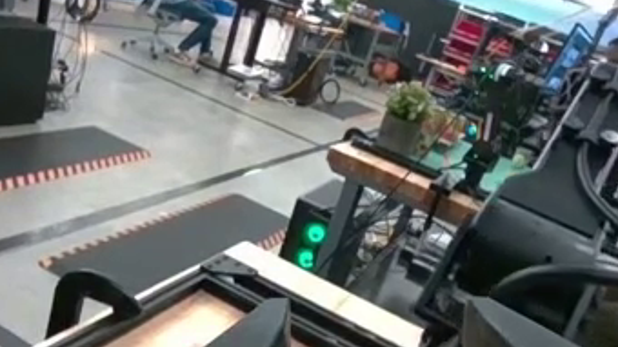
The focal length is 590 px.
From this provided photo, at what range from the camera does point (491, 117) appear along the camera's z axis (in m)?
1.733

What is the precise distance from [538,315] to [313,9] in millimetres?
5655

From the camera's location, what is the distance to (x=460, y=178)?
1.802 metres

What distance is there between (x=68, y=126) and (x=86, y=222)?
1.293 meters

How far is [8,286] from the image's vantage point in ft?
6.831

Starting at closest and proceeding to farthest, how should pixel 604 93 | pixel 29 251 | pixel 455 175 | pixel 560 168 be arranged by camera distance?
1. pixel 560 168
2. pixel 604 93
3. pixel 455 175
4. pixel 29 251

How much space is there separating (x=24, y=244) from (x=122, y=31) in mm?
4366

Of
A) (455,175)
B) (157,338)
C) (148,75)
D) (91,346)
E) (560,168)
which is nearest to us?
(560,168)

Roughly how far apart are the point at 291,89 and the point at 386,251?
130.50 inches

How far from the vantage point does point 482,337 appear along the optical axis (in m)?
0.093

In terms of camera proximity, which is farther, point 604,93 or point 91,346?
point 91,346

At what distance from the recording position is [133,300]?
64.6 cm

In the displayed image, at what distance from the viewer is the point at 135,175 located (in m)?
3.390

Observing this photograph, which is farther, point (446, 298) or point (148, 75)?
point (148, 75)

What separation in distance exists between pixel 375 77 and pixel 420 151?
3.912m

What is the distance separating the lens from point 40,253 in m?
2.352

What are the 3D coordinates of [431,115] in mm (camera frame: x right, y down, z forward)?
(421, -196, 2028)

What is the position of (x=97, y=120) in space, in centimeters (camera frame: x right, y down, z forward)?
(-142.5, -34.7, 406.6)

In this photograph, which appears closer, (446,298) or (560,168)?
(446,298)

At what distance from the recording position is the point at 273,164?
4.324 m

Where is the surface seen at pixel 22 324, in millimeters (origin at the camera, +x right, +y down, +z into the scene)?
(-934, 494, 1911)

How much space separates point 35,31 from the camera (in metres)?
3.413

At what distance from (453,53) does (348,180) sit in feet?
12.184
